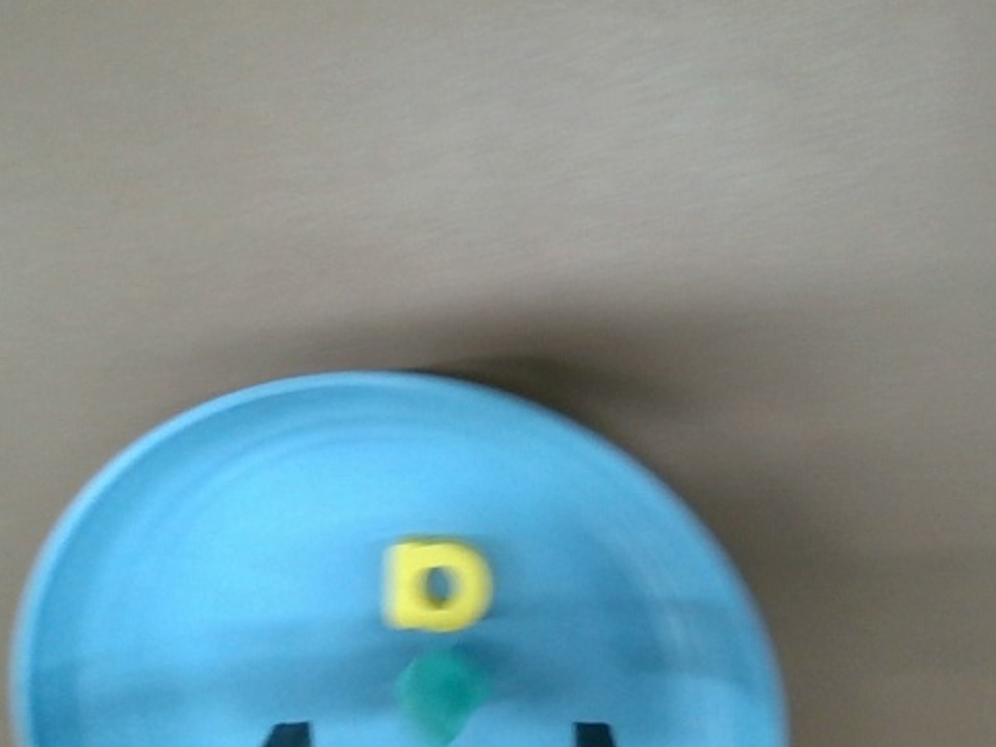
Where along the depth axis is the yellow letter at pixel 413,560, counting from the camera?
8.0 in

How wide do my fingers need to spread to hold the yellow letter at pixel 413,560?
1.1 in

